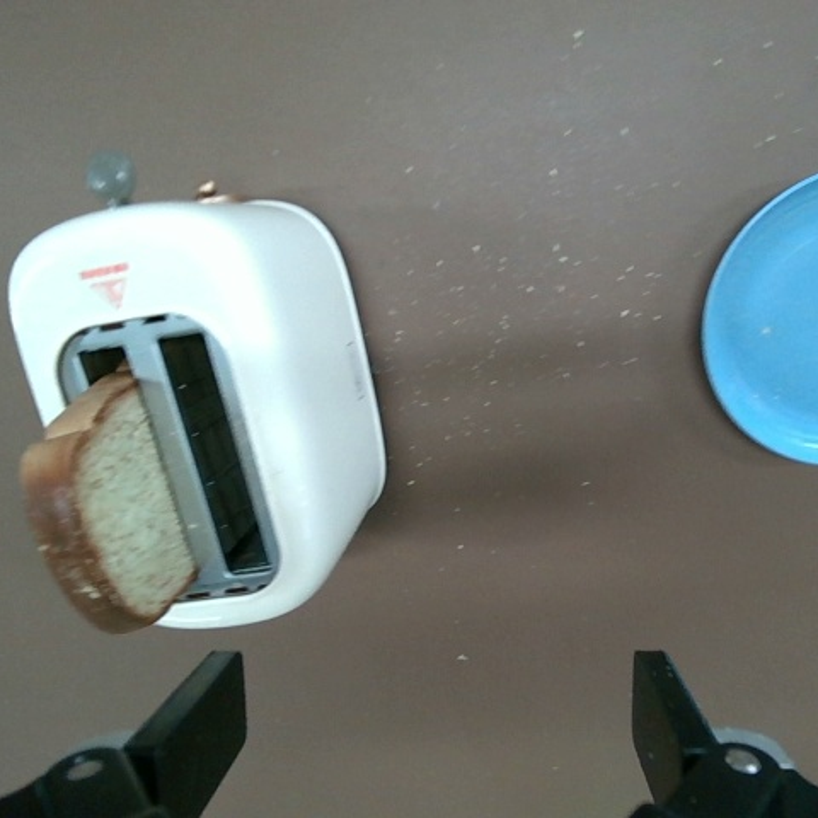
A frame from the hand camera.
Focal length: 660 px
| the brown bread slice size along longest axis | 10.3 cm |
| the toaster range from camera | 30.5 cm |
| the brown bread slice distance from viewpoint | 27.9 cm |
